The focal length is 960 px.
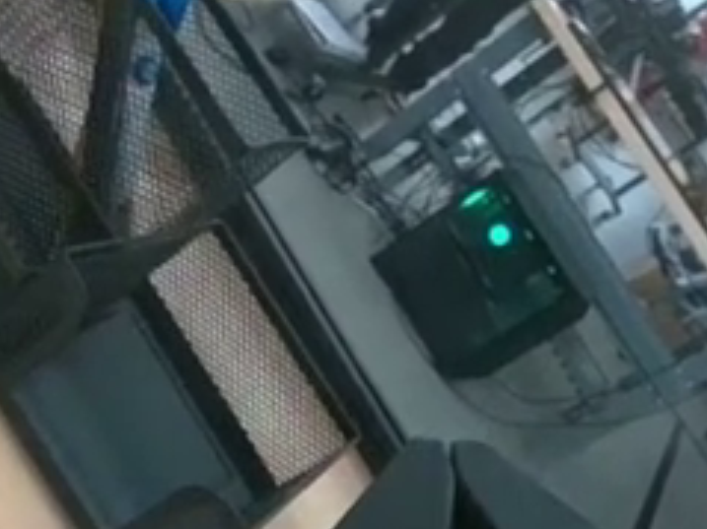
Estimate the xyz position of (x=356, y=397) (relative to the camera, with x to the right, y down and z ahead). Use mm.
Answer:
(1, 66, 472)

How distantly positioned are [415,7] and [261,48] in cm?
56.1

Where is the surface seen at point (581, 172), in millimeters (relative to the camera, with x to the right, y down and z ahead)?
(742, -297, 3149)

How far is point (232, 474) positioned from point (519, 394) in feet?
9.590

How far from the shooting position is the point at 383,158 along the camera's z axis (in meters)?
3.273

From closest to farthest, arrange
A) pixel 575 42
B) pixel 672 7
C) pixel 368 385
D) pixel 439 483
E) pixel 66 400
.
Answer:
1. pixel 439 483
2. pixel 66 400
3. pixel 368 385
4. pixel 575 42
5. pixel 672 7

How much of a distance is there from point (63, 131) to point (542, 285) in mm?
2500

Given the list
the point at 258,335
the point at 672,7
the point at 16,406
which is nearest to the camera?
the point at 16,406

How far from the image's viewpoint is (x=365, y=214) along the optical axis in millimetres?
3097

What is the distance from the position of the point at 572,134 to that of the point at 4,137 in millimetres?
2971

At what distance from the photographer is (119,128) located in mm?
341

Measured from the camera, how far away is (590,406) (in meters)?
3.228

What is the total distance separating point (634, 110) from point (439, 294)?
0.770m

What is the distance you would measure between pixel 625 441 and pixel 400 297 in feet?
4.978

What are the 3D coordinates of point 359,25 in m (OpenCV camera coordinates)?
(0.020, -0.850, 3.466)

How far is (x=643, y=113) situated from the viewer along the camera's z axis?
2822 mm

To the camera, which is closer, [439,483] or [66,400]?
[439,483]

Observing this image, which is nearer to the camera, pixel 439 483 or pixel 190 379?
pixel 439 483

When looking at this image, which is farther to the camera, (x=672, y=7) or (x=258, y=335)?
(x=672, y=7)

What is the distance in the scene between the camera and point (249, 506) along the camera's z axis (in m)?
0.355

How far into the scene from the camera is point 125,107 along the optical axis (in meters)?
0.339

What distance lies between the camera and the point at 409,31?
11.010ft

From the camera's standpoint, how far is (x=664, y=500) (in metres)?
3.824
